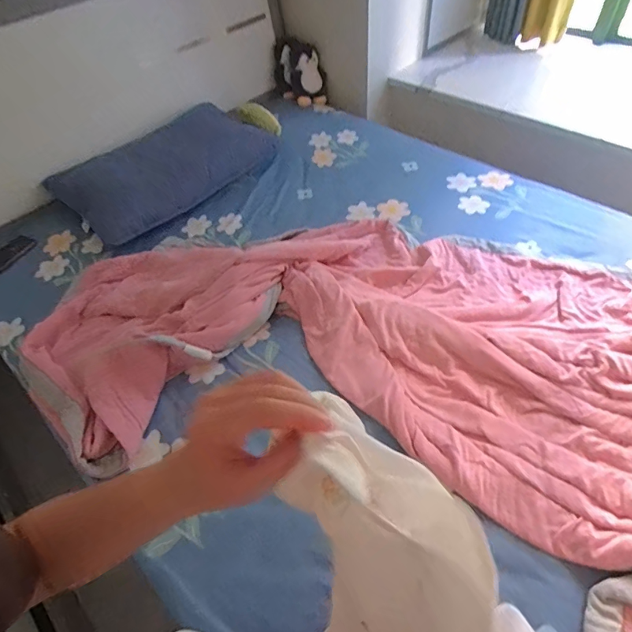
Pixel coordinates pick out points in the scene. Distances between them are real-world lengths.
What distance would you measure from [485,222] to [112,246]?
1.15m

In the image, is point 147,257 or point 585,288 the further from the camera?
point 147,257

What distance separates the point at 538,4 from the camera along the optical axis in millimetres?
1636

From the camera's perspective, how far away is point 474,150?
1.72m

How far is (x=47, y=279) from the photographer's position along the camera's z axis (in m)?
1.28

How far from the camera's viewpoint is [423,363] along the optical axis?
0.94 meters

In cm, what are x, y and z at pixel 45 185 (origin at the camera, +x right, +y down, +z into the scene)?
(-90.7, -44.0, 140.7)

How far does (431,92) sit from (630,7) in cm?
81.5

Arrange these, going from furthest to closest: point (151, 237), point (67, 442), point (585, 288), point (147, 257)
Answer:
1. point (151, 237)
2. point (147, 257)
3. point (585, 288)
4. point (67, 442)

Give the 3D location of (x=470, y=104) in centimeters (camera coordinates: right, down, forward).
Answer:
(57.4, -78.7, 155.7)

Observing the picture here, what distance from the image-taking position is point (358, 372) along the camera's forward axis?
942 mm

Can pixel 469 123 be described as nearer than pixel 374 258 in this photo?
No

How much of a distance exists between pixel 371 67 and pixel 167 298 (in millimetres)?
1217

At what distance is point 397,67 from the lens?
1.69 m

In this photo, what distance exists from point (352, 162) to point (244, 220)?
45.3 centimetres

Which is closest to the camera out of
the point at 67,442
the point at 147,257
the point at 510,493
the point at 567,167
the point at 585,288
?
the point at 510,493

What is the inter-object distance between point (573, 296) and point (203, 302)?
2.951 feet

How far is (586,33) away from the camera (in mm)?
1673

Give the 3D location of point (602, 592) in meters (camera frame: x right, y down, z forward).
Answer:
(0.444, 0.429, 0.650)

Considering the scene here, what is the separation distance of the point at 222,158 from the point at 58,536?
131.3 centimetres

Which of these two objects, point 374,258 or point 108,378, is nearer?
point 108,378

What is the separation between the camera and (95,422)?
88.7 centimetres

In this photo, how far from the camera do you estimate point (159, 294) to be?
1.08m
